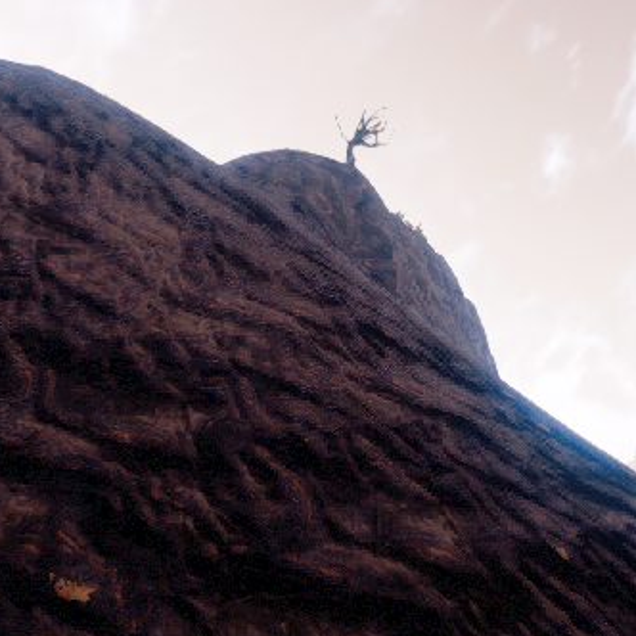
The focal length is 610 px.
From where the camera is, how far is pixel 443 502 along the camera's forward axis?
6698 millimetres

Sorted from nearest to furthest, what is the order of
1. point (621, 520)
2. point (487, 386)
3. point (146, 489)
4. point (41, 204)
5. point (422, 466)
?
point (146, 489), point (422, 466), point (621, 520), point (41, 204), point (487, 386)

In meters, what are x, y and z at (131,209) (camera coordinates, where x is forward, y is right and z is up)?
(11.22, -3.37, 1.97)

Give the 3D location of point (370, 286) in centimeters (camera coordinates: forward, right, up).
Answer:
(1399, 123, 72)

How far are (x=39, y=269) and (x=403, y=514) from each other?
230 inches

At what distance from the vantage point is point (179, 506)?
17.7 feet

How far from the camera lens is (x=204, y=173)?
15.1m

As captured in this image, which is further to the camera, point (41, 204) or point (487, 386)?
point (487, 386)

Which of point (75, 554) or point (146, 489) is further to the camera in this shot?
point (146, 489)

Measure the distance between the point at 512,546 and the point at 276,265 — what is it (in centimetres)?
693

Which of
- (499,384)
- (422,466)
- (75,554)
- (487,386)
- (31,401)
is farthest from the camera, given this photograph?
(499,384)

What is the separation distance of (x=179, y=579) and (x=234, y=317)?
5067 mm

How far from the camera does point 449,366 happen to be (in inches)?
433

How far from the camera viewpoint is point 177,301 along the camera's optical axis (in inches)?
359

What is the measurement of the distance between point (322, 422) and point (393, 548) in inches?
80.2

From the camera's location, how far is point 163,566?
468cm

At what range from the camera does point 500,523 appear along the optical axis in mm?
6688

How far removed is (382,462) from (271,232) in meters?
7.58

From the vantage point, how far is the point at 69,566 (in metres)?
4.35

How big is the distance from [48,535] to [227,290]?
580cm

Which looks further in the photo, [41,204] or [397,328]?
[397,328]

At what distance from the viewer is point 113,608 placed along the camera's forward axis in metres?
4.14

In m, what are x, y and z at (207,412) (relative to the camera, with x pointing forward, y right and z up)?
(6.91, -1.22, -1.06)
